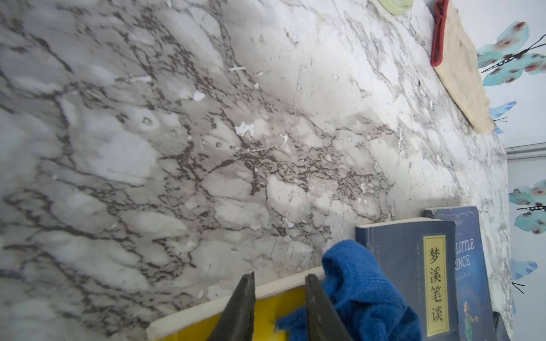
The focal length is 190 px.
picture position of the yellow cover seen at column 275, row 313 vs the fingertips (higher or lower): Lower.
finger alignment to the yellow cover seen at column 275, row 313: Left: 0.0 cm; down: 1.3 cm.
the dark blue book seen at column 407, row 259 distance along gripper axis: 6.3 cm.
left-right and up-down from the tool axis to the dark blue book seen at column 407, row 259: Right: 12.3 cm; down: 5.9 cm.
